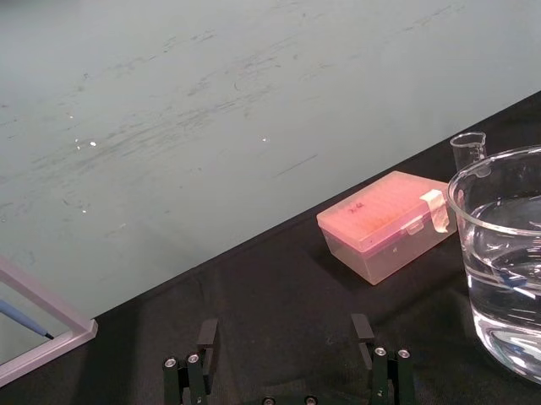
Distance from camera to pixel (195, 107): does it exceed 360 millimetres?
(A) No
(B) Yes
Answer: B
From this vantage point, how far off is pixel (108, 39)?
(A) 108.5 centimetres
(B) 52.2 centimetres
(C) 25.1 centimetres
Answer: B
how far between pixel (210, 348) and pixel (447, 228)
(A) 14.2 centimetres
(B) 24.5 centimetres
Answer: B
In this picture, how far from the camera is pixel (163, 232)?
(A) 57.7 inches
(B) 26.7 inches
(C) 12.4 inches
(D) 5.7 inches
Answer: B
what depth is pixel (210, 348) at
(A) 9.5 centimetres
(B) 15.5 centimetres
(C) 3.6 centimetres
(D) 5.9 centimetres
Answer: B
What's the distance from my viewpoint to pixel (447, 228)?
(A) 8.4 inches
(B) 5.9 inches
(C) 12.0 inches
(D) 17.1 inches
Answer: C
